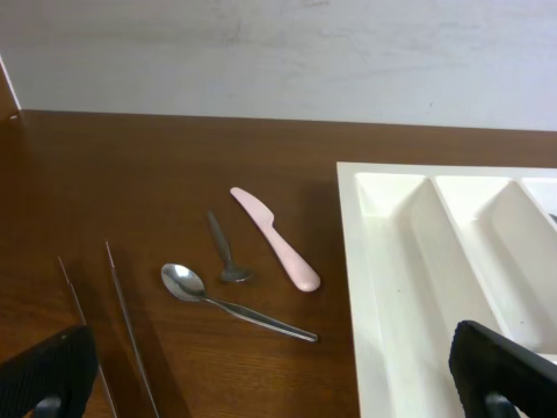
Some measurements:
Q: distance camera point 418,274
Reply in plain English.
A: Point 418,274 sits about 33.9 cm away.
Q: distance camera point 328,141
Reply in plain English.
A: Point 328,141 sits about 54.9 cm away.
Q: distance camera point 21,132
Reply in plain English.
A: Point 21,132 sits about 58.8 cm away.
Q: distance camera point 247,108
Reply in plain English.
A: Point 247,108 sits about 61.4 cm away.
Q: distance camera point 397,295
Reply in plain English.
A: Point 397,295 sits about 32.1 cm away.
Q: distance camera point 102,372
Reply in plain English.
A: Point 102,372 sits about 26.1 cm away.
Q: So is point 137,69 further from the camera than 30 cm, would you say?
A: Yes.
